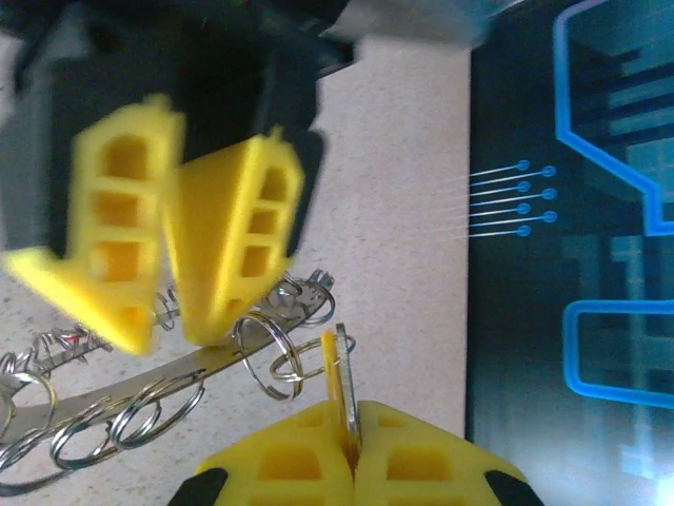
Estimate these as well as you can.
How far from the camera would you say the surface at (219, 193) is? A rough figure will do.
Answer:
117 millimetres
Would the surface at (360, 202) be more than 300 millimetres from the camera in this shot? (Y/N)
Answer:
Y
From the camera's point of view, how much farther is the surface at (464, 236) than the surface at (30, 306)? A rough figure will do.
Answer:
430 millimetres
